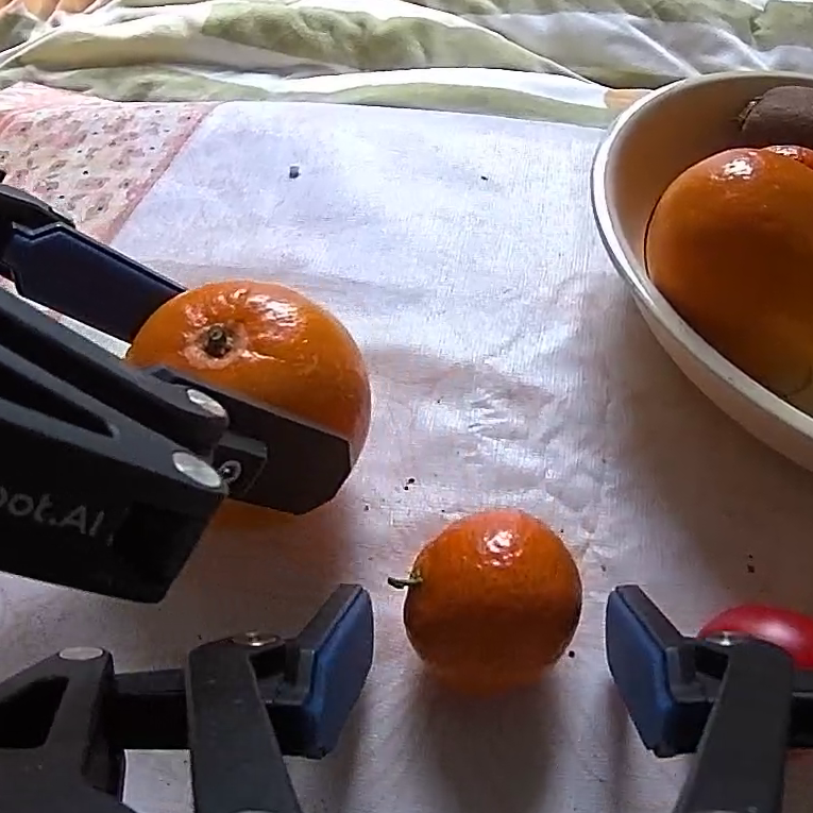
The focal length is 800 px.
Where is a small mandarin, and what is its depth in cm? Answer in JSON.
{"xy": [494, 597], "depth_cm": 13.1}
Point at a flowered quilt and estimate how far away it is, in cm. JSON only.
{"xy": [367, 7], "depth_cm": 74.4}
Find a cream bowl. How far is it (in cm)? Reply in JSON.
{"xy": [686, 358], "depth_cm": 19.2}
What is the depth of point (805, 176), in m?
0.19
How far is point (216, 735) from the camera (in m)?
0.07
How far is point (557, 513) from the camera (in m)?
0.19
